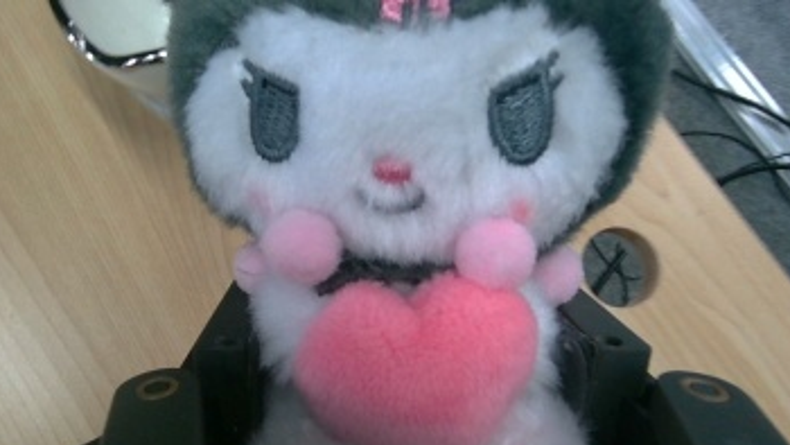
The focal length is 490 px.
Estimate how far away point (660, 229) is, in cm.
30.0
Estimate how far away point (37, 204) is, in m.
0.28
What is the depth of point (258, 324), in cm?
8.0
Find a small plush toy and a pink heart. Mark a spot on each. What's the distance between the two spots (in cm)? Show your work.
Small plush toy: at (411, 129), depth ≈ 6.3 cm
Pink heart: at (416, 364), depth ≈ 6.5 cm
Offset in the image plane ≈ 3.0 cm
Depth offset = 6.5 - 6.3 = 0.2 cm
Straight-line distance = √(offset in the image plane² + depth offset²) = √(3.0² + 0.2²) = 3.0 cm
